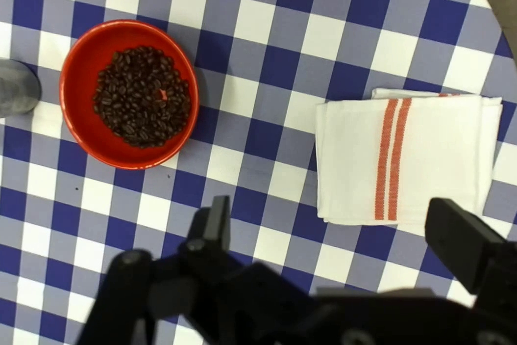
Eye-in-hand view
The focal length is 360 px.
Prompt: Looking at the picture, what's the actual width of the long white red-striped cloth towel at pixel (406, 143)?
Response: 192 mm

